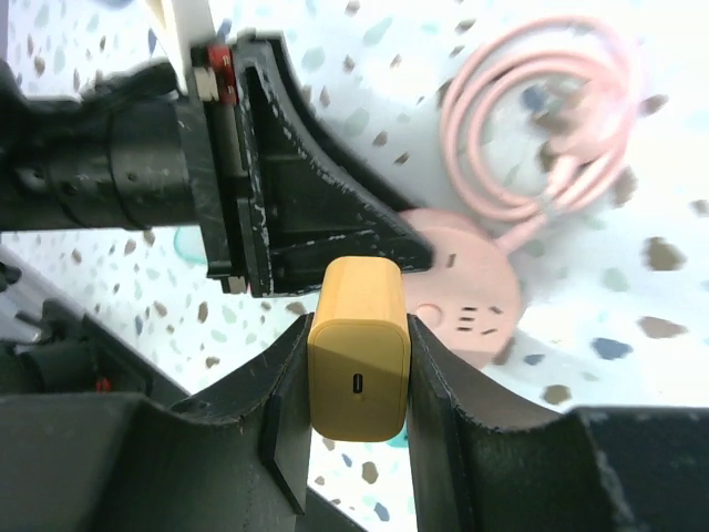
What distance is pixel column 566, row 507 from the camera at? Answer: around 1.5 in
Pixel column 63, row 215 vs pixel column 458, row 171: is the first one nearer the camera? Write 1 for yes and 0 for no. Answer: 1
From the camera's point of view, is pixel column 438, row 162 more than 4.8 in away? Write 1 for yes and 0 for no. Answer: 1
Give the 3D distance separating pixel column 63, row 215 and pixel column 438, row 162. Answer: around 7.9 in
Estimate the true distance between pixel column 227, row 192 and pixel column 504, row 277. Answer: around 5.5 in
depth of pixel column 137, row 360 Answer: around 18.0 in
